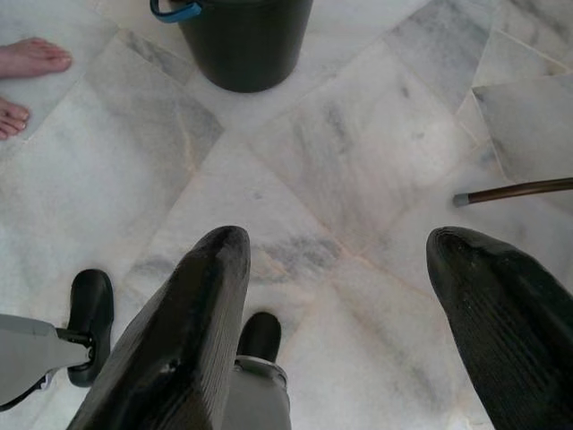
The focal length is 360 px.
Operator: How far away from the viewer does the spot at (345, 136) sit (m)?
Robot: around 0.728 metres
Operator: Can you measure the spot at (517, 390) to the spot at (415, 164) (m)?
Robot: around 0.711 metres
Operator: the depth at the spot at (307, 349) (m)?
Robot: around 0.657 metres
